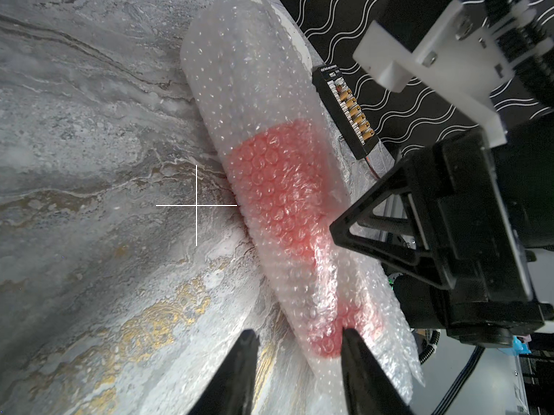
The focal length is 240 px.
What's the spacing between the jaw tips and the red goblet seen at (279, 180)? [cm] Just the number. 11.0
